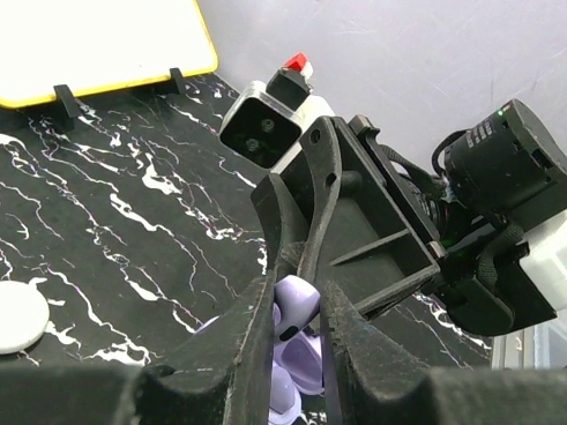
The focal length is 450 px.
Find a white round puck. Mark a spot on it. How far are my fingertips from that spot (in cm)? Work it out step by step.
Where the fingertips would meet: at (296, 292), depth ≈ 14.9 cm
White round puck: at (4, 318), depth ≈ 28.4 cm
Forward = object depth - fingertip depth = 28.4 - 14.9 = 13.5 cm
Right of the fingertips ≈ -18.7 cm
Down from the fingertips ≈ 3.4 cm
Total distance = √(forward² + right² + down²) = √(13.5² + (-18.7)² + 3.4²) = 23.3 cm
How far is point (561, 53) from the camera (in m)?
0.502
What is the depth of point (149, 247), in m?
0.396
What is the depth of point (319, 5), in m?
0.579
